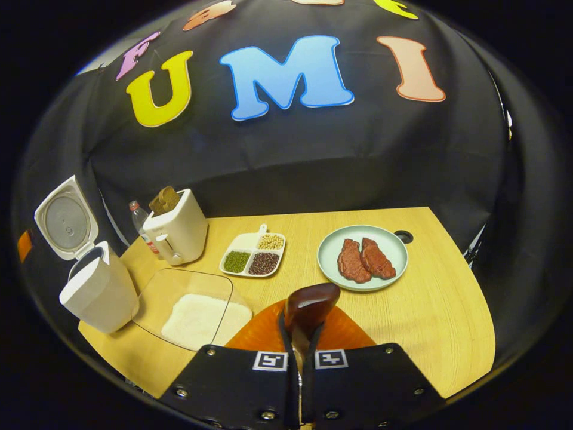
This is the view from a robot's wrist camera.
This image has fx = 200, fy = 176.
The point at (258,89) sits 43.0 centimeters from the camera.
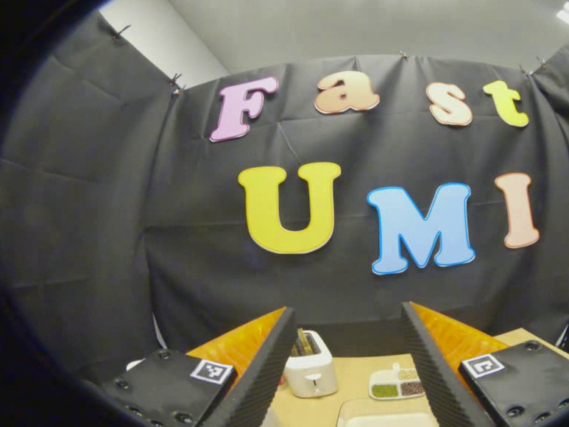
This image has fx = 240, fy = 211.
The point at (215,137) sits 93.1 centimeters from the camera.
